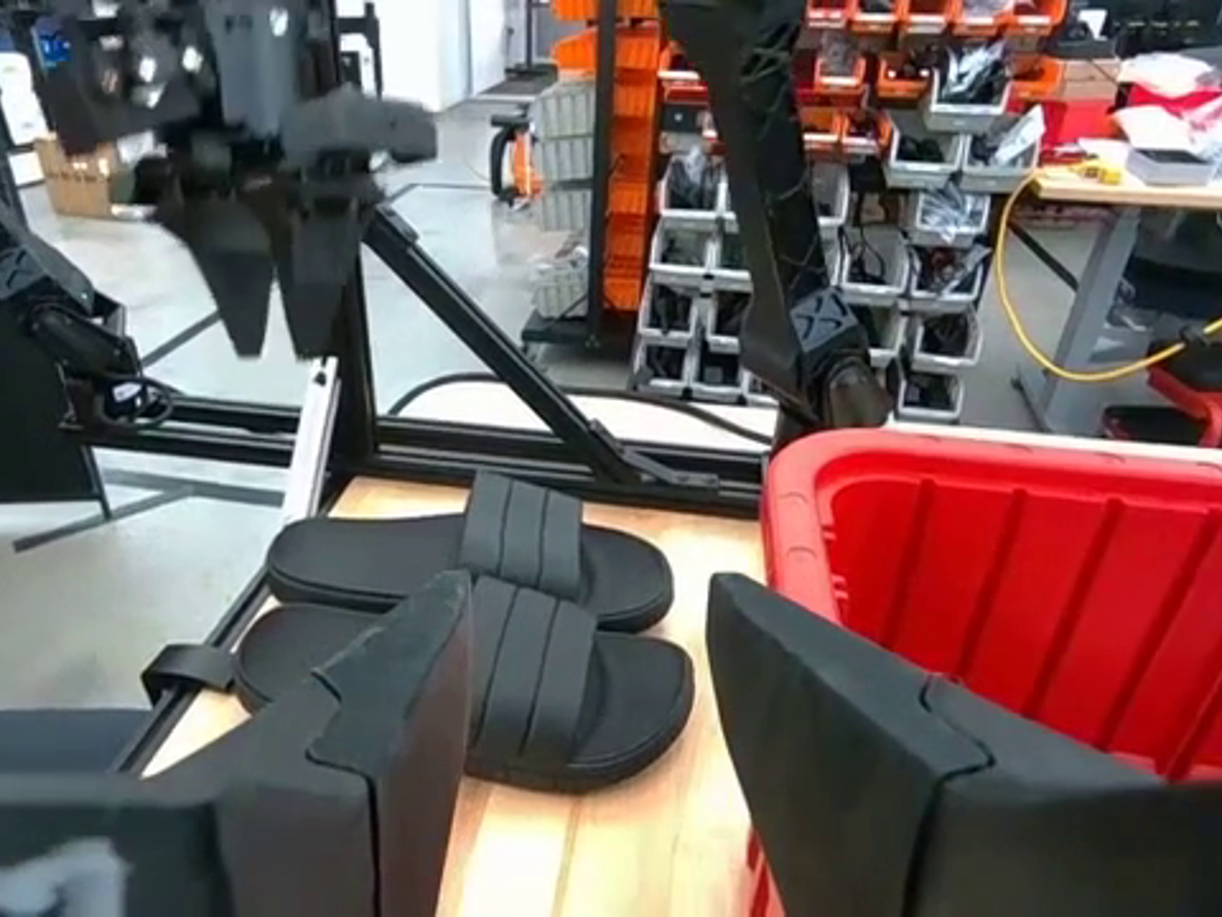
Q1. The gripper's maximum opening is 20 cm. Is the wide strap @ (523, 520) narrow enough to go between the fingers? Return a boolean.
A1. true

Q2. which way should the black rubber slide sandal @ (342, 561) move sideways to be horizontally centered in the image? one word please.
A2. right

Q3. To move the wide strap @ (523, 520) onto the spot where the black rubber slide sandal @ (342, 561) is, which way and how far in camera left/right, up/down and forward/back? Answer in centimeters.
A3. 11.7 cm to the left, 2.7 cm down, 1.2 cm forward

